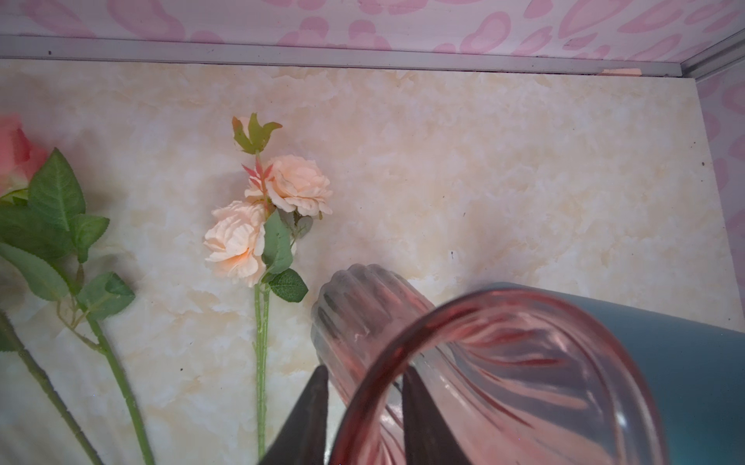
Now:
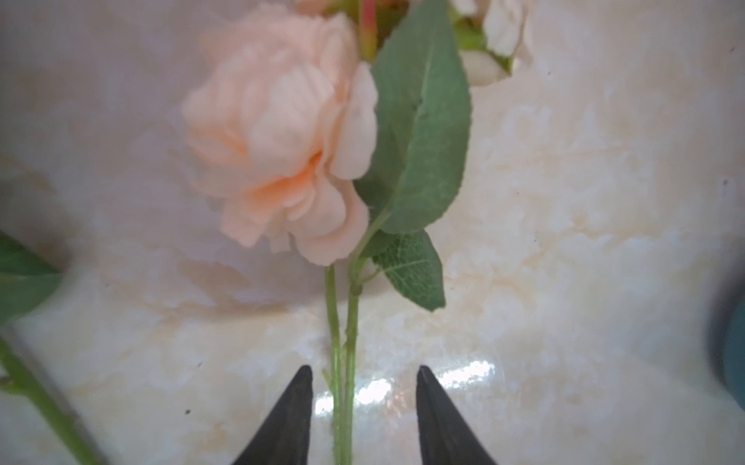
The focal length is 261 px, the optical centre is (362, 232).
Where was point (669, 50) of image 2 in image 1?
[413, 198]
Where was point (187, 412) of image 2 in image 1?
[181, 369]
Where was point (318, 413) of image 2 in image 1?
[249, 370]
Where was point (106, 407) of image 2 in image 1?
[139, 366]
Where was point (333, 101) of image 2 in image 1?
[253, 233]
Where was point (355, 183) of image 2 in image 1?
[261, 256]
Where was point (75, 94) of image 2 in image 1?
[153, 219]
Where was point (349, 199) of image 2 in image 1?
[259, 262]
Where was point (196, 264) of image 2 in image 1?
[196, 292]
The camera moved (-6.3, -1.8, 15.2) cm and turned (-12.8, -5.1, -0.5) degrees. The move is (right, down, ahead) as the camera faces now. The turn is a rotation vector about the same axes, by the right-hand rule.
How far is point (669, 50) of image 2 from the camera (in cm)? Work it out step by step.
Match in image 1: (413, 198)
Lens distortion: small, but non-square pixels can throw off triangulation
Depth ≈ 12.6 cm
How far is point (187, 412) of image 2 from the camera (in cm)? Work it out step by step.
Match in image 1: (181, 369)
Lens distortion: small, but non-square pixels can throw off triangulation
Depth ≈ 12.0 cm
